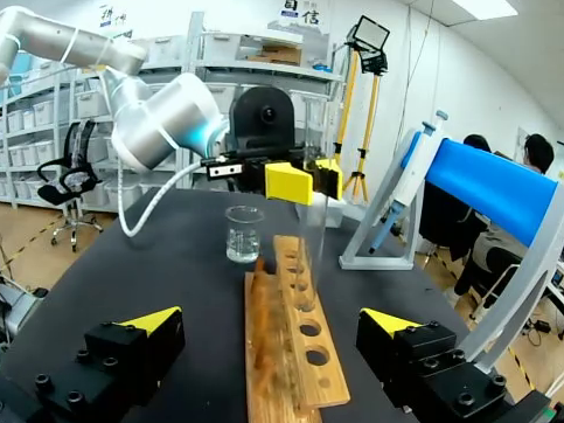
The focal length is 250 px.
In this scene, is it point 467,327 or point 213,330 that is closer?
point 213,330

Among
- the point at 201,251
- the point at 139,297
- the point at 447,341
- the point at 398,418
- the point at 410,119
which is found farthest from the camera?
the point at 410,119

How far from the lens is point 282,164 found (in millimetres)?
185

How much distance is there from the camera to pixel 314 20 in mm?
1826

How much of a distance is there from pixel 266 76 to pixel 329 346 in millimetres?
2224

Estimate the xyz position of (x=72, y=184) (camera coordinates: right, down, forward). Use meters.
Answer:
(-1.523, -0.230, 1.318)

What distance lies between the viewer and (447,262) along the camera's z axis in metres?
2.037

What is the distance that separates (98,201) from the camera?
1836mm

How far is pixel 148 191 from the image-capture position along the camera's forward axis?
66.6cm

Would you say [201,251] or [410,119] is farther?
[410,119]

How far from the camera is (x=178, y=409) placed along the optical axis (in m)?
0.164

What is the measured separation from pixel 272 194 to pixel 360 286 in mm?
285

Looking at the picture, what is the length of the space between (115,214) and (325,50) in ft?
8.366

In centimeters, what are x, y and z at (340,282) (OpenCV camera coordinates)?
(9.9, 11.8, 39.6)

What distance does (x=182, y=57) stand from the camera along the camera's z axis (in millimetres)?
1476

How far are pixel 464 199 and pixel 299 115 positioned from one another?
5.467ft

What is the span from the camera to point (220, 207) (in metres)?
0.619

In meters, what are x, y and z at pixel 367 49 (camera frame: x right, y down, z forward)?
(0.625, -1.180, 1.433)

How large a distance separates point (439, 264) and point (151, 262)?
7.887ft

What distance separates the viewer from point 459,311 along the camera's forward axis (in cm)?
137.8

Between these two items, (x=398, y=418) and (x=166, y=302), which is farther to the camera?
(x=166, y=302)

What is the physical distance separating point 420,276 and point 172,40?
2.088 metres

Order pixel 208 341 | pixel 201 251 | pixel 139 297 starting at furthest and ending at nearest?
pixel 201 251, pixel 139 297, pixel 208 341
